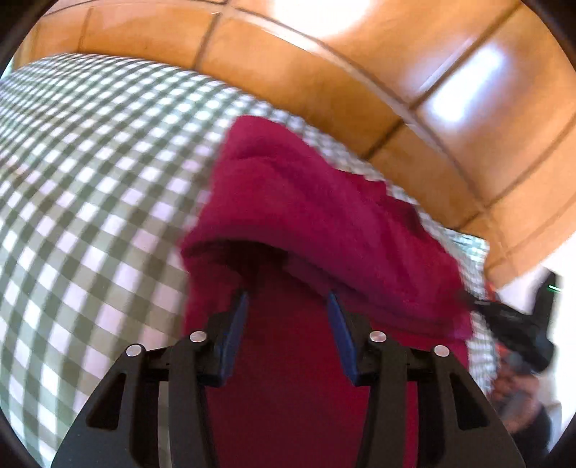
Q1. The spot at (198, 310) and the spot at (318, 425): distance? [cm]
A1. 11.3 centimetres.

Q2. Work out how much farther the spot at (466, 223) lies from the camera than the spot at (412, 410) does. [cm]
A2. 37.6 centimetres.

Q3. Which of these is closer to the viewer: the spot at (212, 288) or the spot at (199, 98)?
A3. The spot at (212, 288).

